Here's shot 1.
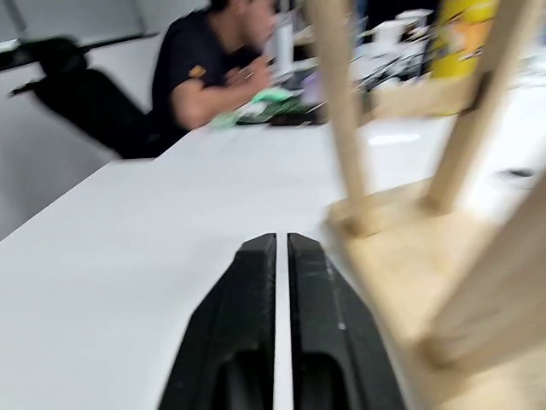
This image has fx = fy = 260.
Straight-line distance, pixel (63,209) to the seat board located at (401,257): 0.528 m.
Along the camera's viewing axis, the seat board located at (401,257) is 0.236 m out.
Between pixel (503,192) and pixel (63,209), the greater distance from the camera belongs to pixel (63,209).
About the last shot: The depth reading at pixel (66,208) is 0.446 m.
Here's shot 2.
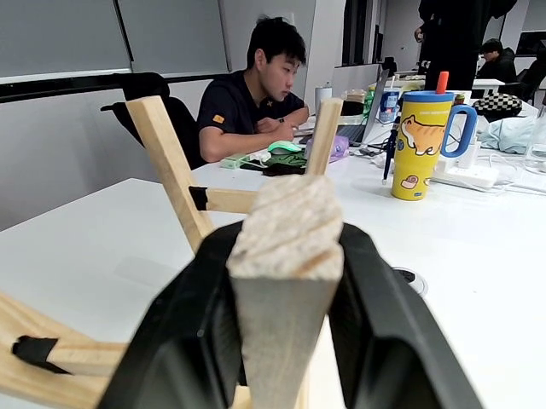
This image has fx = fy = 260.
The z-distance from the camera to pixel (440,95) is 0.454 m.
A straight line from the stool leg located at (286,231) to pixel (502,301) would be 0.372 m long.
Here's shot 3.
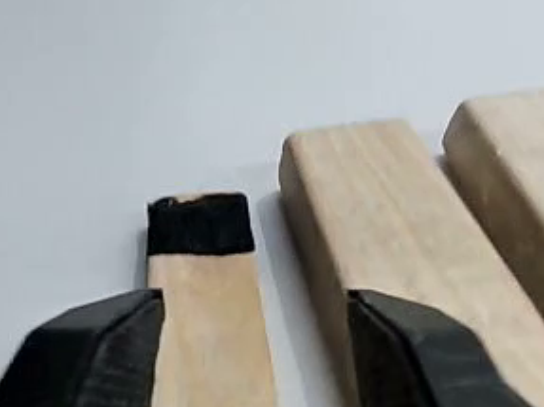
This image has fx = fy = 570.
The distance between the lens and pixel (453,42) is 0.242 m.
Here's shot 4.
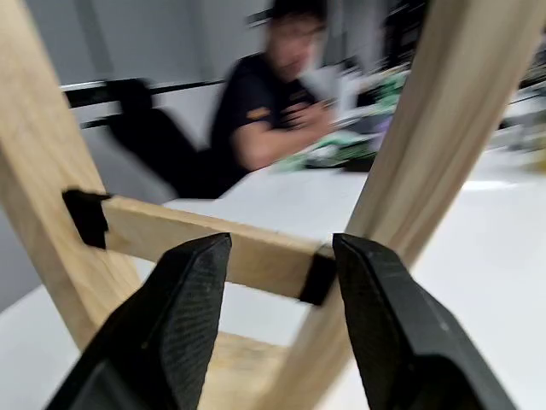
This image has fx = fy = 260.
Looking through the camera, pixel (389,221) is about 0.091 m away.
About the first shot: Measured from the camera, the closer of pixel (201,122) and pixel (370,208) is pixel (370,208).
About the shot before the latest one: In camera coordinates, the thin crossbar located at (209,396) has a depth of 0.103 m.
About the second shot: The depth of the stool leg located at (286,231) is 0.067 m.
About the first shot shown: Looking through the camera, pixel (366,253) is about 0.247 m away.
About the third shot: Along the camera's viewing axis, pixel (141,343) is 0.087 m out.
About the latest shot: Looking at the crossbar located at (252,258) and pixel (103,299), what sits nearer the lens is the crossbar located at (252,258).
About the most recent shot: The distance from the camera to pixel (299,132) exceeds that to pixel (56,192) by 0.696 m.
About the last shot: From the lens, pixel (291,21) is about 0.827 m away.
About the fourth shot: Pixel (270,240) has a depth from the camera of 0.110 m.
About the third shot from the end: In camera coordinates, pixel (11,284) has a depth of 0.391 m.
